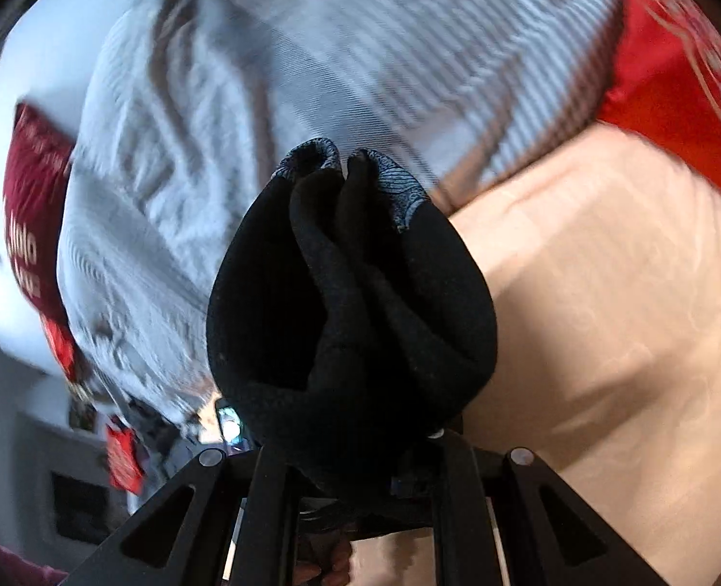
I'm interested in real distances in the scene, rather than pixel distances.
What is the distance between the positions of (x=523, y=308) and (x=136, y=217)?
531 millimetres

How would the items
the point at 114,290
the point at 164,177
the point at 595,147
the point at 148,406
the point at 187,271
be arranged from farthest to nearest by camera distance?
the point at 148,406
the point at 114,290
the point at 187,271
the point at 164,177
the point at 595,147

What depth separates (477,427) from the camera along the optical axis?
206 millimetres

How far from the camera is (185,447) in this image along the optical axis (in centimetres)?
72.0

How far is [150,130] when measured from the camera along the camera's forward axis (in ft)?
0.82

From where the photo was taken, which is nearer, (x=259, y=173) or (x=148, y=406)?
(x=259, y=173)

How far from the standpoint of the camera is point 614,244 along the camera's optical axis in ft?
0.55

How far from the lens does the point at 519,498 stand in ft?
0.16

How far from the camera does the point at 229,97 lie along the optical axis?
23.0 centimetres

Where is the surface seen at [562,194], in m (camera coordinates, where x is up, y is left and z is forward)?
(0.094, -0.189, 0.219)

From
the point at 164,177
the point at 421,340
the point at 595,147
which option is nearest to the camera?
the point at 421,340

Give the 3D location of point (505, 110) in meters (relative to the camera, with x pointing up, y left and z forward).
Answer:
(0.168, -0.132, 0.210)

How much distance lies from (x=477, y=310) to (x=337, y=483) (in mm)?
59

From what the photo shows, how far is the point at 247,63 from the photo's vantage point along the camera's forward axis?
212mm

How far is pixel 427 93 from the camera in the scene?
8.28 inches

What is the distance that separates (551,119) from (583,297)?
0.17 m

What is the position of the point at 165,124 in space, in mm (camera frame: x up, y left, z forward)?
(196, 226, 247)

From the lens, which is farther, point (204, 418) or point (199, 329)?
point (204, 418)

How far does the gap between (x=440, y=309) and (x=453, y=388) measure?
2.3cm

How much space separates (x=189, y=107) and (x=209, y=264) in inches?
8.12

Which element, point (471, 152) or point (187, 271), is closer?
point (471, 152)

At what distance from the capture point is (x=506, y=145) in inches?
9.29

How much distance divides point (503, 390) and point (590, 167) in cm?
22.3
